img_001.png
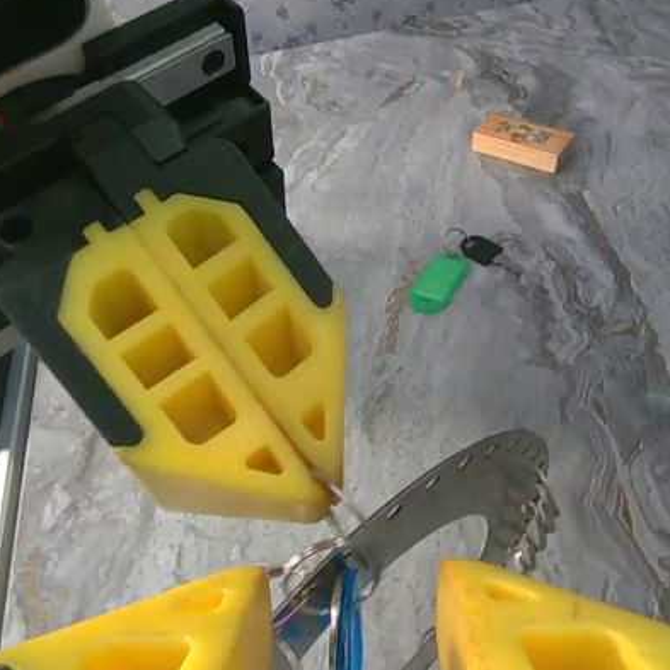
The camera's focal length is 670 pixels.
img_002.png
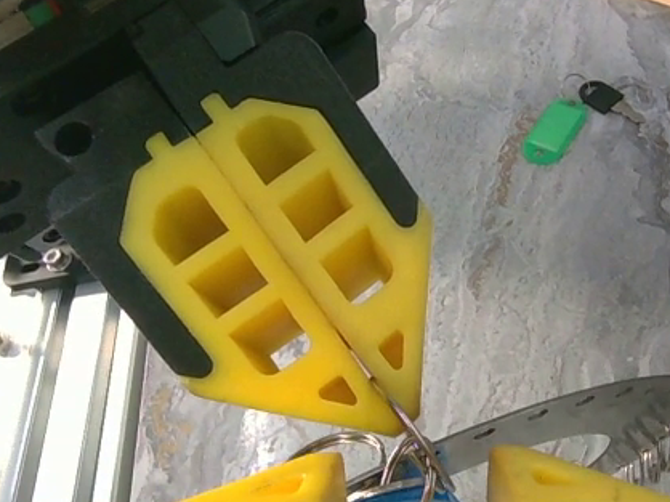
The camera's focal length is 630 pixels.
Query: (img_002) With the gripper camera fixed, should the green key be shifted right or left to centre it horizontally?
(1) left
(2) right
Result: (1)
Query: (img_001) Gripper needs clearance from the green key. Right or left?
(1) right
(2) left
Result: (2)
